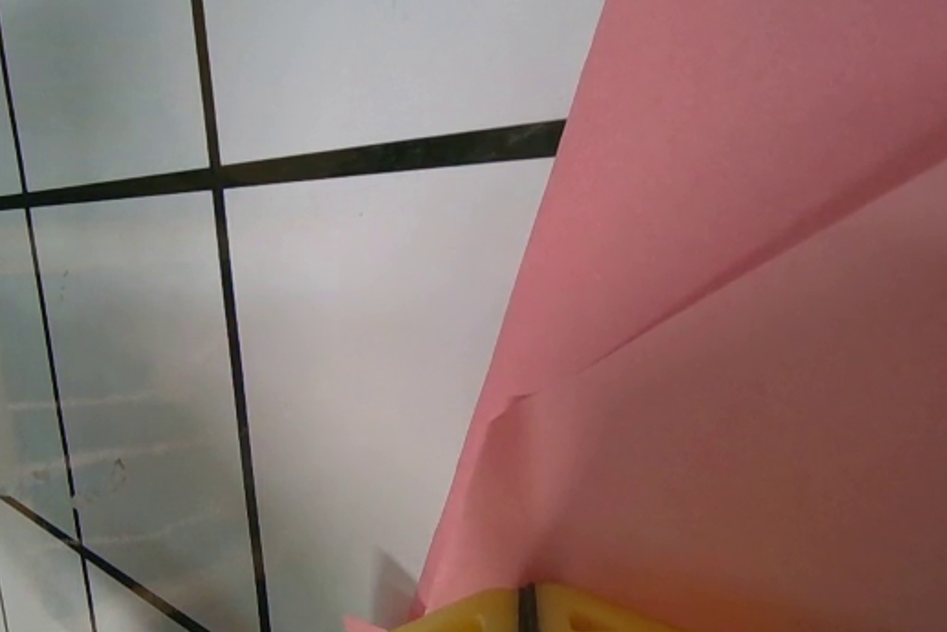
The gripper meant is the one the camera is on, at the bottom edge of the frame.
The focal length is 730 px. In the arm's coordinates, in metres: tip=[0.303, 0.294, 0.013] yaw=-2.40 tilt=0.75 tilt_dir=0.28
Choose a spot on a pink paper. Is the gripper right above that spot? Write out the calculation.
Pink paper: pixel (834, 473)
Going straight down, the gripper lands at: (539, 618)
Error right in the image ≈ 0.036 m
Error up in the image ≈ 0.027 m
Image right, in the arm's axes = (cos(yaw), sin(yaw)) = (cos(-2.40), sin(-2.40)) = (-0.737, -0.675)
Image up, in the arm's axes = (-sin(yaw), cos(yaw)) = (0.675, -0.737)
Move = error right × image right + error up × image up = 0.036 × (-0.737, -0.675) + 0.027 × (0.675, -0.737) = (-0.008, -0.044) m
New position = tip + move = (0.303, 0.294) + (-0.008, -0.044) = (0.295, 0.250) m
Distance to move = √((-0.008)² + (-0.044)²) = 0.045 m
Lined up (within 0.02 m)? 0.045 ≥ 0.02, so no
